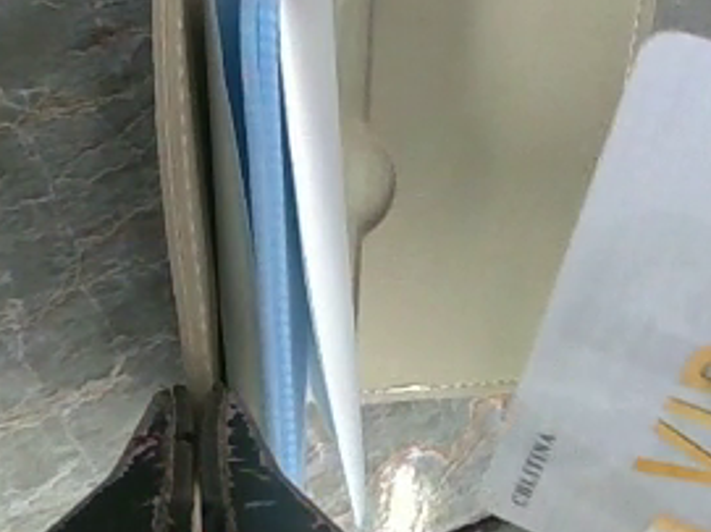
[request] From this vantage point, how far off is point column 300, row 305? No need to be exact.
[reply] 15 cm
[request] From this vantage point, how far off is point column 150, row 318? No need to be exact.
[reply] 20 cm
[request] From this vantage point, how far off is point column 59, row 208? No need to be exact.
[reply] 18 cm
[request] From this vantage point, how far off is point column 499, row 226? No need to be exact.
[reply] 23 cm
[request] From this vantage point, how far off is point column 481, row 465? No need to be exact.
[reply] 30 cm
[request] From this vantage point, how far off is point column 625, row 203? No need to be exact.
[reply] 12 cm
